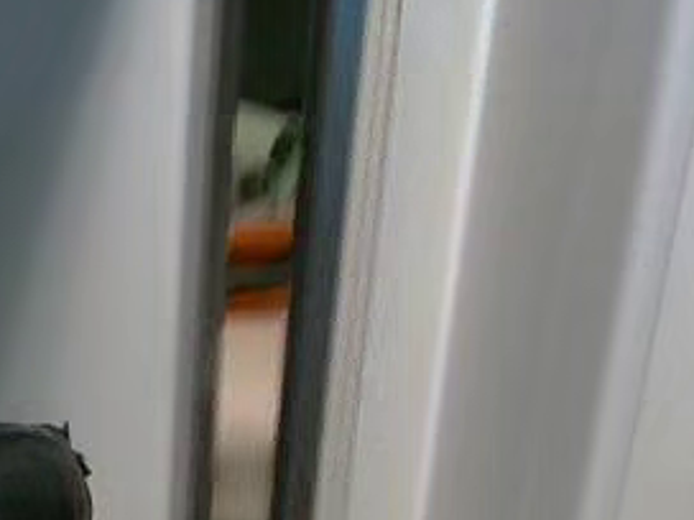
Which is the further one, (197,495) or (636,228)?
(197,495)

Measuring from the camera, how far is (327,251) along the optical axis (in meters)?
0.287

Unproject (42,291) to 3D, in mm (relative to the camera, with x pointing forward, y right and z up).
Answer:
(298, -88, -9)

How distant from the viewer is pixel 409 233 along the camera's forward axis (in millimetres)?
284

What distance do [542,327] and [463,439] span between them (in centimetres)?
4.3

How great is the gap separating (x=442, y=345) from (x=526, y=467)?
0.135ft

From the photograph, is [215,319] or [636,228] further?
[215,319]

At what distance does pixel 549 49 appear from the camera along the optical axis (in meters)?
0.262

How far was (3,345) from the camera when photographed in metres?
0.304

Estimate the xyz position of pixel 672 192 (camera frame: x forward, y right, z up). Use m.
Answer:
(0.243, 0.075, 0.015)

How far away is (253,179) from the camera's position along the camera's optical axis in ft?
0.965

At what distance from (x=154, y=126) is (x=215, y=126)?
0.054 feet

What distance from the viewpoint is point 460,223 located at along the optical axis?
283 mm

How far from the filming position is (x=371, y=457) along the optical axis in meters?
0.298

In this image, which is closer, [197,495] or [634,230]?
[634,230]

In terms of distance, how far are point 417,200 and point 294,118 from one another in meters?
0.040

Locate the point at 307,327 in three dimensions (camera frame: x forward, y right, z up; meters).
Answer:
(0.293, -0.011, -0.019)

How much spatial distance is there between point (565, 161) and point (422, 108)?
0.041 m

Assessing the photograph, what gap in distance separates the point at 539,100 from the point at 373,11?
48 millimetres

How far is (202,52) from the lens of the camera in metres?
0.279

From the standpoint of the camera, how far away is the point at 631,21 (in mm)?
243
